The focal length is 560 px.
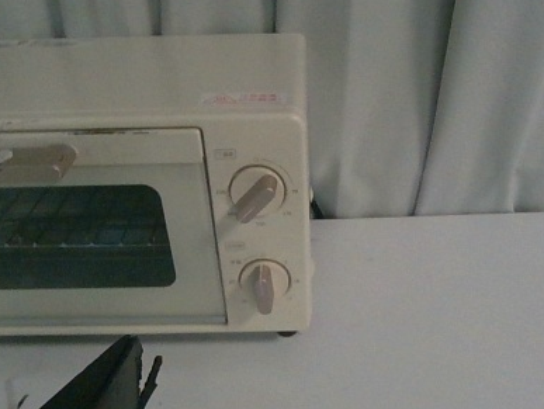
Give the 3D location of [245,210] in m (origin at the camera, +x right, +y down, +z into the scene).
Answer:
(-0.016, 0.004, 0.347)

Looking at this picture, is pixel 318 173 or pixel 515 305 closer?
pixel 515 305

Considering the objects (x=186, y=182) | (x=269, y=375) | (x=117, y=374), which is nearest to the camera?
(x=117, y=374)

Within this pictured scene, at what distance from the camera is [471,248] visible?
55.3 cm

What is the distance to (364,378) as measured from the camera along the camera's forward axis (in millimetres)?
417

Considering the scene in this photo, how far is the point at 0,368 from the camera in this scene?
1.457ft

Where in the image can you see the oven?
(82, 187)

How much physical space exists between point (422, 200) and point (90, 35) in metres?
0.36

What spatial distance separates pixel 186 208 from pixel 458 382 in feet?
0.78

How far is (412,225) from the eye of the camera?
59.2 centimetres

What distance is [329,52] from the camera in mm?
501

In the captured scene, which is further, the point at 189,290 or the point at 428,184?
the point at 428,184

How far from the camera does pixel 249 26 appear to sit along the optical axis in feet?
1.66

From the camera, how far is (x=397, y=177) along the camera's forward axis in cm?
57.8

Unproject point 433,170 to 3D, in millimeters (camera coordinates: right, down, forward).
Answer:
(165, -34, 565)

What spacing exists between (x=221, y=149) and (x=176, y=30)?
0.681ft

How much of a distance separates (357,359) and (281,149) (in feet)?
0.62

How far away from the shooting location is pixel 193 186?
36.1 centimetres
